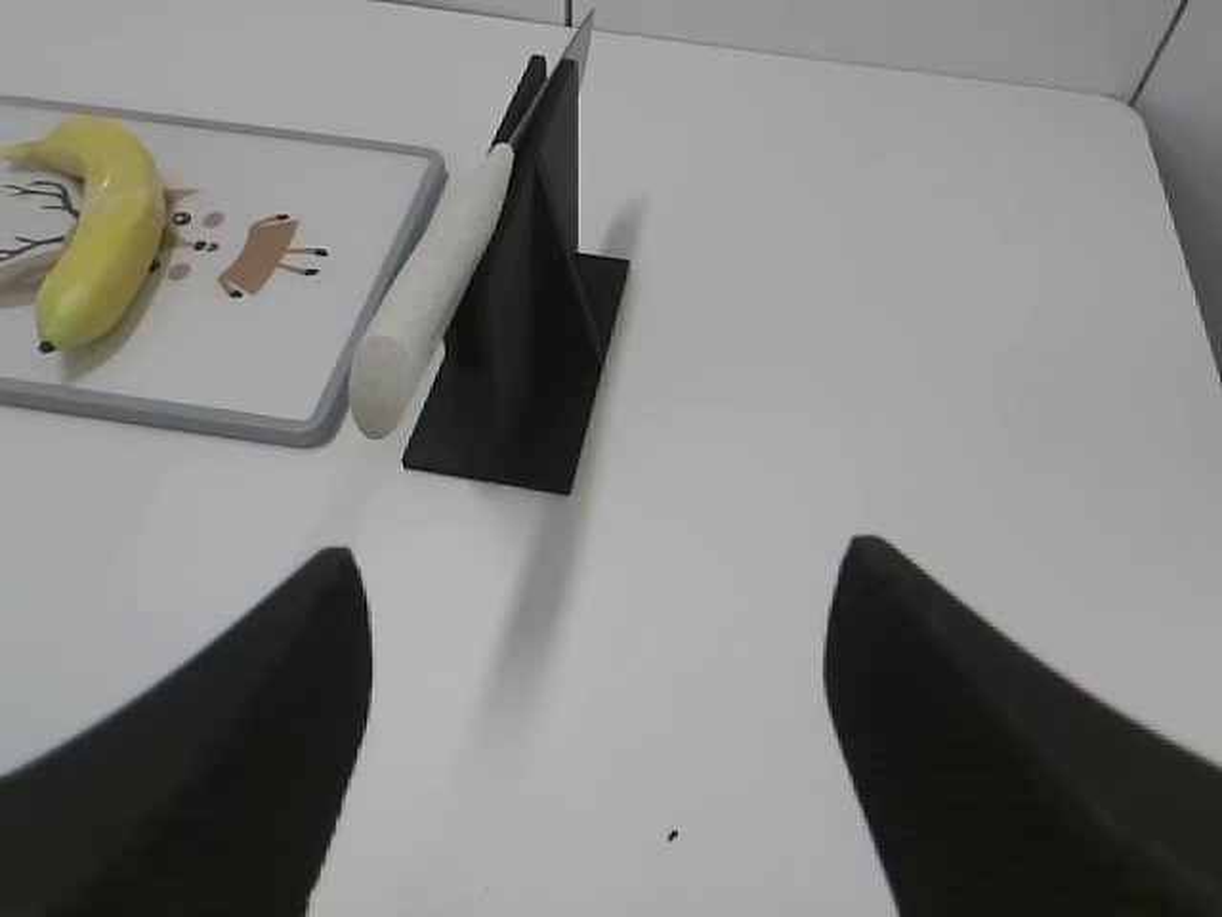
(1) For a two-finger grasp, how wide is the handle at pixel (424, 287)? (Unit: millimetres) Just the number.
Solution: 21
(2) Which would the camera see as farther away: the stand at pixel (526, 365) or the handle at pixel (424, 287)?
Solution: stand
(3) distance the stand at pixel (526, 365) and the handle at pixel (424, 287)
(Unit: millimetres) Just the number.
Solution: 134
